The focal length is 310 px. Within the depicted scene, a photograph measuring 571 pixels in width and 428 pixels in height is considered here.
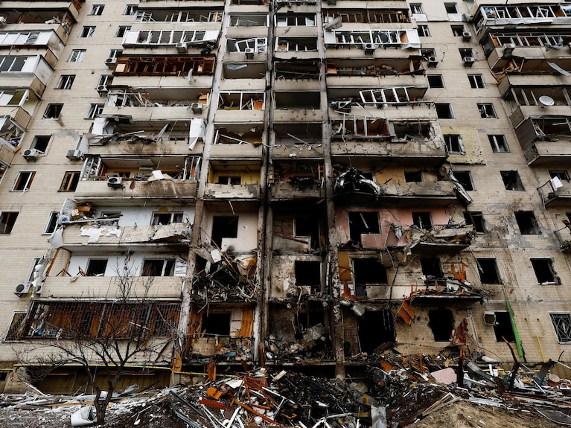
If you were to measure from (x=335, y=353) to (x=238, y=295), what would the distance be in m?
5.70

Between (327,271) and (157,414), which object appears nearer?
(157,414)

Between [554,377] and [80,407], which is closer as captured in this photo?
[80,407]

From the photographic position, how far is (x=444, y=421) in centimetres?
807

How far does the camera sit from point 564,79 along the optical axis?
22.1 m

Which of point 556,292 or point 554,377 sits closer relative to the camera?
point 554,377

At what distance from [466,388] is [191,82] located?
2339 cm

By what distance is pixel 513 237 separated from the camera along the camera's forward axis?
18.3m

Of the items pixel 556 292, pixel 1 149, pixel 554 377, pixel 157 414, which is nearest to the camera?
pixel 157 414

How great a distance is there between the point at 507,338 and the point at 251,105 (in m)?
21.4

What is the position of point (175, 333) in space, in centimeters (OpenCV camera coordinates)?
(-539, 587, 1534)

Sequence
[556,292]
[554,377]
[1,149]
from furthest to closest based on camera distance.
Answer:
[1,149]
[556,292]
[554,377]

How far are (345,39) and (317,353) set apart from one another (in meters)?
22.9

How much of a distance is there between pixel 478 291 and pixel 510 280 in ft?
8.01

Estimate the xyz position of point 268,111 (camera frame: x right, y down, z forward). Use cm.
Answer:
(-119, -719, 2181)

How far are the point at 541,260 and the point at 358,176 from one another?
1191 cm

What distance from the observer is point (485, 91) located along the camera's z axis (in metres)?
23.3

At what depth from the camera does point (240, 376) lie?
1331cm

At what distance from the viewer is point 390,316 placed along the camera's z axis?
16478 mm

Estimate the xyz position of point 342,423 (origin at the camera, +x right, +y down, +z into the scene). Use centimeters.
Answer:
(181, 669, 992)

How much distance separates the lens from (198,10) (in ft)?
86.9

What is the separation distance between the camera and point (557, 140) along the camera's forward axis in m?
19.8

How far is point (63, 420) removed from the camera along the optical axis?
10.4 m
